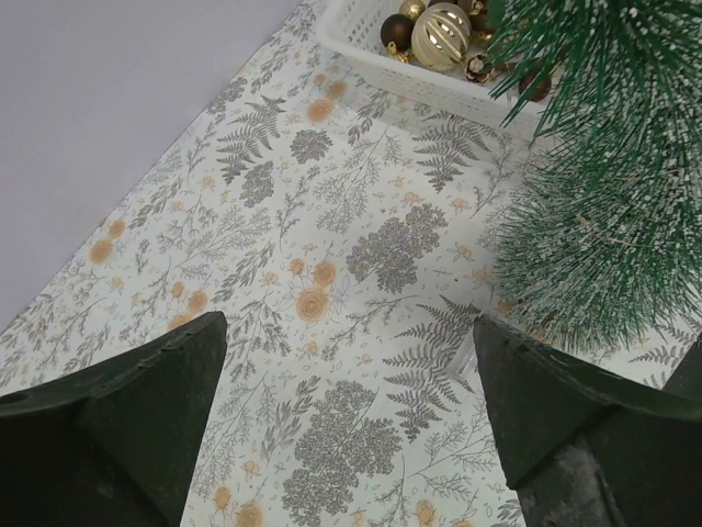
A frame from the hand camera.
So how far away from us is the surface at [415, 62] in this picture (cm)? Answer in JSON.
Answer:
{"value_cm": 58.3}
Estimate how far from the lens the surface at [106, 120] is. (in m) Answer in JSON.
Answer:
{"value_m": 0.576}
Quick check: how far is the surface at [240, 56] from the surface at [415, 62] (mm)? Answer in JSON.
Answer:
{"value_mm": 287}
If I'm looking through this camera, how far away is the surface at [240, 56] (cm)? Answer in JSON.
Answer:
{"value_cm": 68.0}
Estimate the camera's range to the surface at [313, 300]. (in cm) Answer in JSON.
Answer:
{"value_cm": 51.7}
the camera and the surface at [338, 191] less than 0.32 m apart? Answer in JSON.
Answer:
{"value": false}
